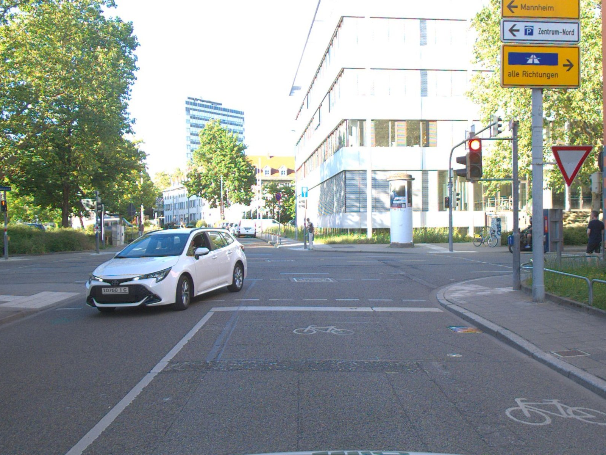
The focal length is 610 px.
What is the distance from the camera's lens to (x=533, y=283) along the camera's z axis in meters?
12.8

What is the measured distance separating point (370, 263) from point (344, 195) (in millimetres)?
25063

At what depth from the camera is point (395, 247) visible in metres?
35.6

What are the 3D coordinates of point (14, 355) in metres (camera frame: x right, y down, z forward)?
(-3.73, 1.57, 8.08)

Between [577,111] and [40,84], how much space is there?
90.5 feet

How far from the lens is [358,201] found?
155ft

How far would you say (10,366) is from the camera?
7.36 metres

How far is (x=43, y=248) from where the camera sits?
34570 millimetres

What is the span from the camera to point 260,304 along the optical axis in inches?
462

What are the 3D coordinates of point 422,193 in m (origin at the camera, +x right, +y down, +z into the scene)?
(9.35, -2.51, 47.51)

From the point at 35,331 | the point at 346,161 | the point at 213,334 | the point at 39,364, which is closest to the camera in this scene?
the point at 39,364

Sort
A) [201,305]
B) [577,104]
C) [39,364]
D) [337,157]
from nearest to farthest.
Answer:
[39,364], [201,305], [577,104], [337,157]

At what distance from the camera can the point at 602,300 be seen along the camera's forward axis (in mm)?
9744

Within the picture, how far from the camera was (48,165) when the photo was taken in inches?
1820

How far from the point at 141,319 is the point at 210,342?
286 centimetres

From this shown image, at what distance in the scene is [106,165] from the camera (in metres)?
45.4

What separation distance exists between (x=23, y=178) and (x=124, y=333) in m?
37.8

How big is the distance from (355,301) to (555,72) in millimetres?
5577

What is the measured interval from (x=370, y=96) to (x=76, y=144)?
19851mm

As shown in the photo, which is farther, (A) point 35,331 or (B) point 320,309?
(B) point 320,309

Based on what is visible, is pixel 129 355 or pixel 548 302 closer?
pixel 129 355

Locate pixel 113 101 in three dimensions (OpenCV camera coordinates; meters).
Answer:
(-10.19, -6.43, 33.34)

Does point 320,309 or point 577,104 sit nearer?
point 320,309
